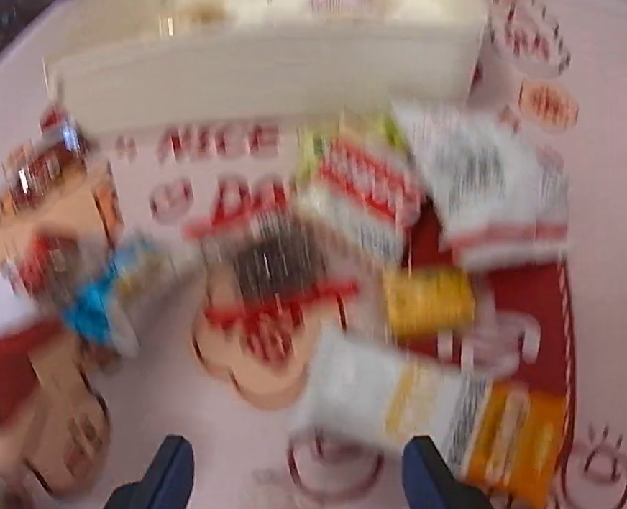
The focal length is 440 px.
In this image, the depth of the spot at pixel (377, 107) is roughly 0.274 meters.
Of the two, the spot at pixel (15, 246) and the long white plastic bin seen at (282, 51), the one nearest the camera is the long white plastic bin seen at (282, 51).
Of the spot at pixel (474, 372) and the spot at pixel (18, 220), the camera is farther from the spot at pixel (18, 220).
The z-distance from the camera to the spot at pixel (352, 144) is 0.234 meters.
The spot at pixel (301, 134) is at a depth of 0.280 meters.
